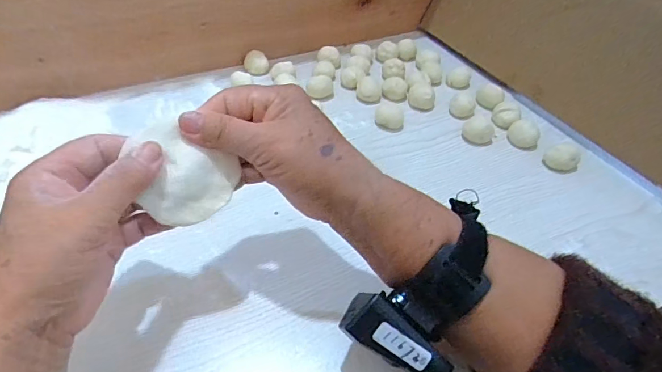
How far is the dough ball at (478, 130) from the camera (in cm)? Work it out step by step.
Edge pixels: (461, 130), (494, 130)
Physical size ≈ 3.6 cm
Size in the image = 494 - 461 = 33 px
Focal length ≈ 420 px
Distance from the camera = focal length * physical size / size in the image = 420 * 3.6 / 33 = 45.8 cm
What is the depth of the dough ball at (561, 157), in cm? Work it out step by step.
Edge pixels: (542, 157), (580, 157)
Physical size ≈ 4.0 cm
Size in the image = 580 - 542 = 38 px
Distance from the camera = focal length * physical size / size in the image = 420 * 4.0 / 38 = 44.2 cm
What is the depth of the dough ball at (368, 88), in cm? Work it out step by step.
Edge pixels: (368, 75), (368, 103)
Physical size ≈ 3.3 cm
Size in the image = 103 - 75 = 28 px
Distance from the camera = focal length * physical size / size in the image = 420 * 3.3 / 28 = 49.5 cm
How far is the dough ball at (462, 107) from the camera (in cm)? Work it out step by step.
Edge pixels: (462, 91), (462, 119)
Physical size ≈ 3.3 cm
Size in the image = 119 - 91 = 28 px
Distance from the camera = focal length * physical size / size in the image = 420 * 3.3 / 28 = 49.5 cm
